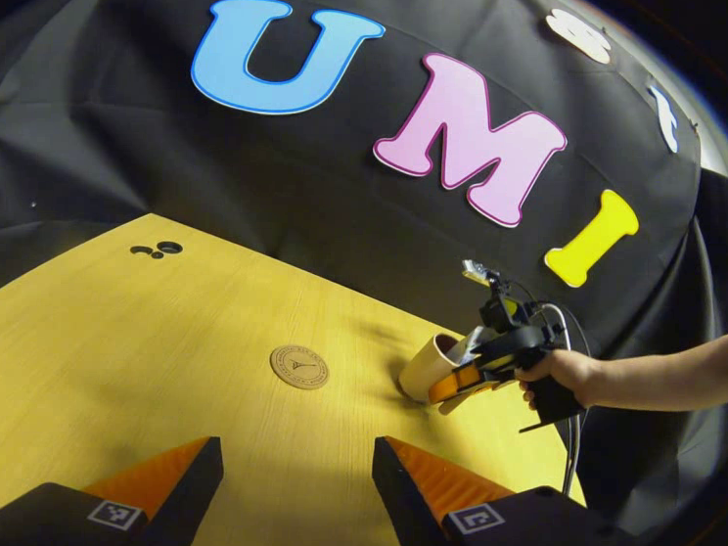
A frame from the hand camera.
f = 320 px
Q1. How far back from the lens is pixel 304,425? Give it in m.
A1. 0.316

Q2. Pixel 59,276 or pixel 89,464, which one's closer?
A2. pixel 89,464

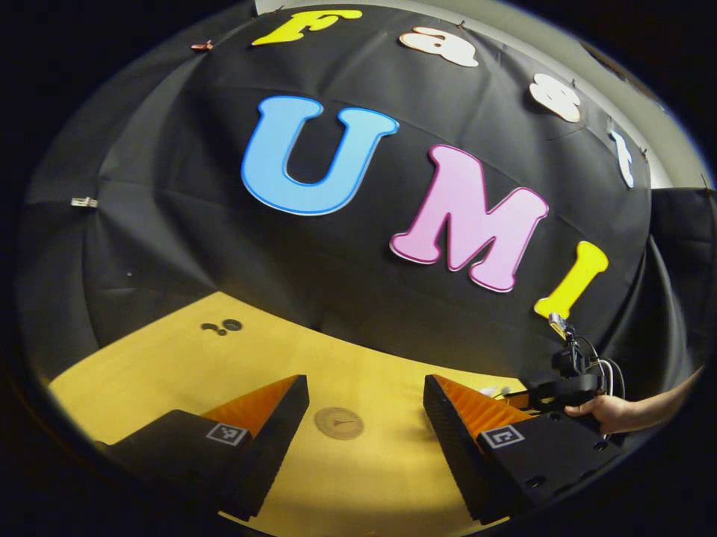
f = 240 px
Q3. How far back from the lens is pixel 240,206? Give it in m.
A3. 0.480

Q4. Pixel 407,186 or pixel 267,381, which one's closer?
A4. pixel 267,381

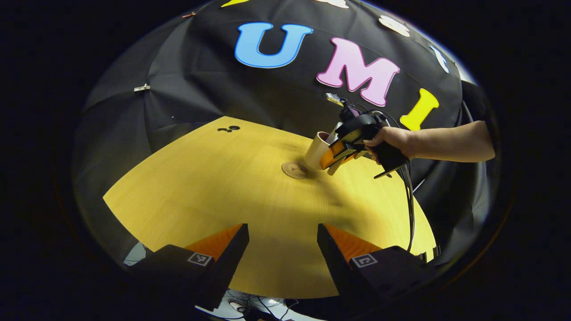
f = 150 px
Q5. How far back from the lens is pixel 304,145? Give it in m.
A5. 0.614

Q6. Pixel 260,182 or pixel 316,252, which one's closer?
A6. pixel 316,252

